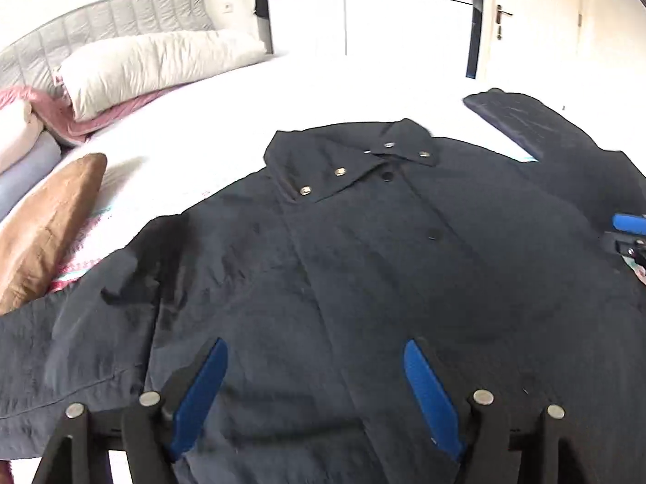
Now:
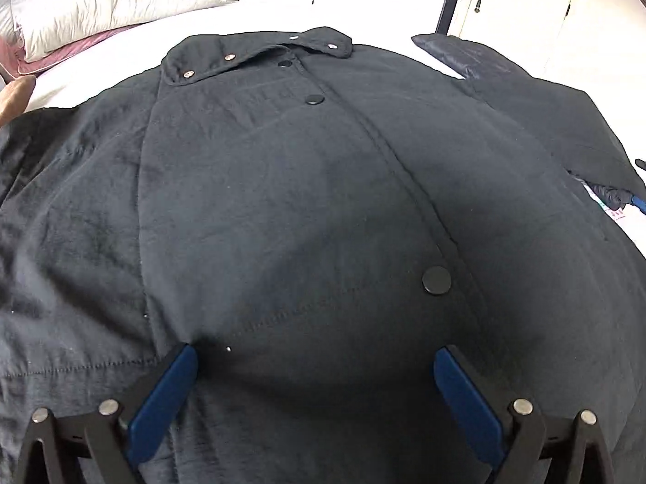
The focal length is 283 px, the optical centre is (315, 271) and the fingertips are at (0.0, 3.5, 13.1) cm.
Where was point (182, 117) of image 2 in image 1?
[331, 252]
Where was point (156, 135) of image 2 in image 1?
[316, 271]
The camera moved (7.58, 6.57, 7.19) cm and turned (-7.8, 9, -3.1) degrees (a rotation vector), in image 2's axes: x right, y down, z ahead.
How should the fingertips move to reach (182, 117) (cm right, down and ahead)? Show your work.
Match in image 1: (331, 252)
Lens distortion: too large to triangulate
Estimated depth ≈ 17.0 cm
Right of the camera ≈ -9.9 cm
Down from the camera ≈ -11.5 cm
From the fingertips = (right, down, depth) − fingertips = (-9.9, -11.5, 17.0) − (0.0, 3.5, 13.1) = (-9.9, -15.0, 3.9) cm
Between the fingers? no
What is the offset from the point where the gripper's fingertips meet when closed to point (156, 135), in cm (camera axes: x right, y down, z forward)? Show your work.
Match in image 1: (316, 271)
Lens distortion: too large to triangulate
Estimated depth ≈ 16.0 cm
Right of the camera ≈ -11.3 cm
Down from the camera ≈ -9.7 cm
From the fingertips = (right, down, depth) − fingertips = (-11.3, -9.7, 16.0) − (0.0, 3.5, 13.1) = (-11.3, -13.2, 2.9) cm
Between the fingers? no
